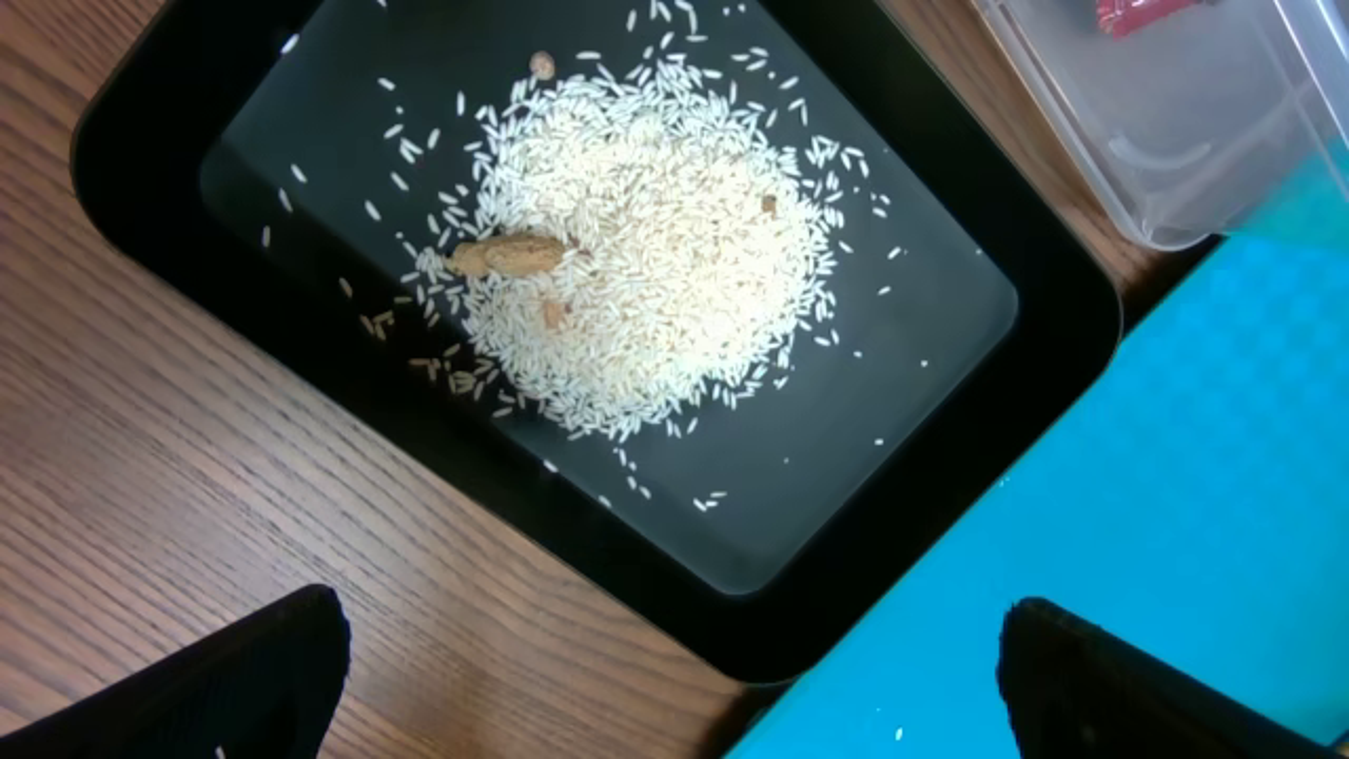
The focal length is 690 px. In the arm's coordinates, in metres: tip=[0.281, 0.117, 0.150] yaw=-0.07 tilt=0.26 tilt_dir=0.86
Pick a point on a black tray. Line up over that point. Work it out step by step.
Black tray: pixel (755, 591)
Going straight down, the gripper lands at: (606, 369)
Offset right in the picture ≈ 0.059 m
Offset up in the picture ≈ -0.094 m
Picture right, in the arm's axes = (cos(yaw), sin(yaw)) = (cos(-0.07), sin(-0.07)) = (0.998, -0.070)
Picture up, in the arm's axes = (-sin(yaw), cos(yaw)) = (0.070, 0.998)
Move = offset right × picture right + offset up × picture up = 0.059 × (0.998, -0.070) + (-0.094) × (0.070, 0.998) = (0.052, -0.098) m
Goal = tip + move = (0.281, 0.117) + (0.052, -0.098) = (0.333, 0.019) m
Distance to move = √(0.052² + (-0.098)²) = 0.111 m
Lined up already (within 0.02 m)? 0.111 ≥ 0.02, so no
